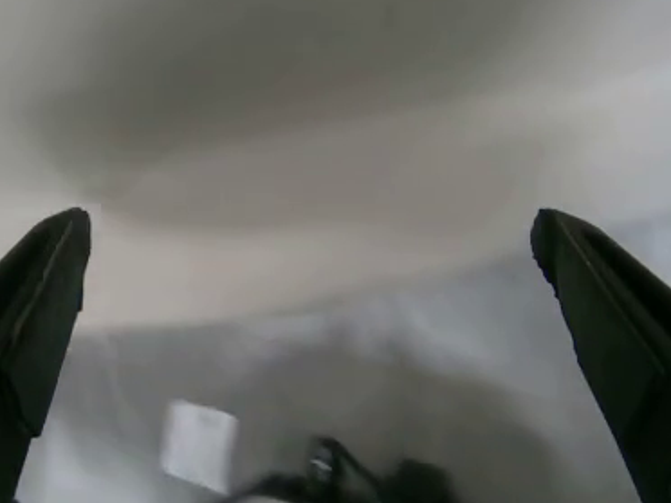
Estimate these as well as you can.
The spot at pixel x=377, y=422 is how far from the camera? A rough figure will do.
0.72 metres.

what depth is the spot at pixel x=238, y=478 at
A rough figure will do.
0.79 metres.

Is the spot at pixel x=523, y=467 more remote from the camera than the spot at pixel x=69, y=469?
Nope.

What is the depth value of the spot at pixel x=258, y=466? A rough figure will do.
0.78 metres.

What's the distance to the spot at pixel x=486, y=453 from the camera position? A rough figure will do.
0.68 metres.

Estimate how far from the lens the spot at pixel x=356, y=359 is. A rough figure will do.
0.74 metres.

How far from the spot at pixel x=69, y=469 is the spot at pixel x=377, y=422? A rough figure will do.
0.54 metres.

